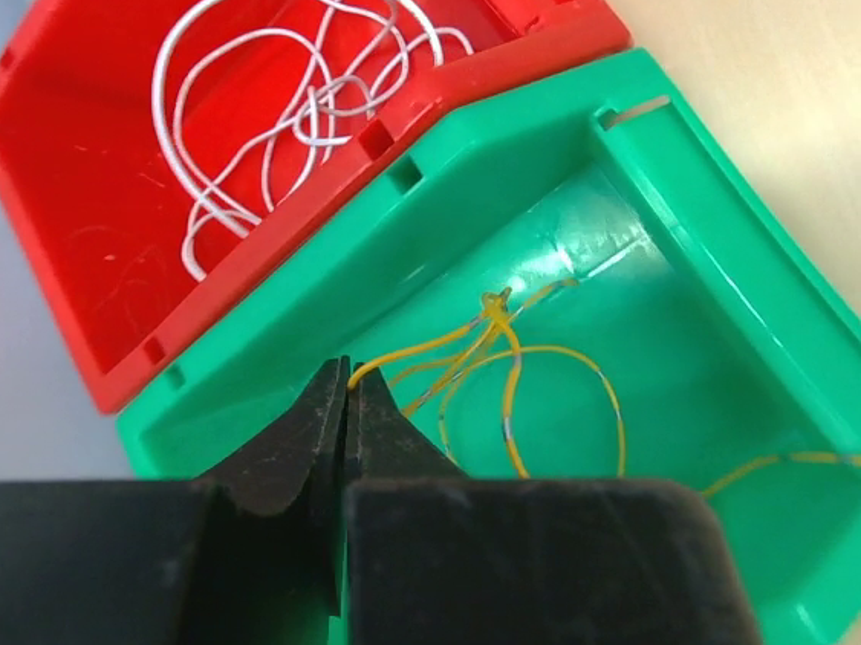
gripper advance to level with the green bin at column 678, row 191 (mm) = 25
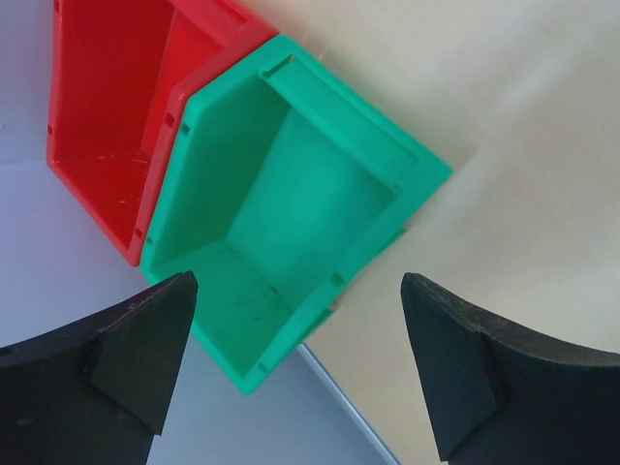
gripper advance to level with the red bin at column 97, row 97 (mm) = 179
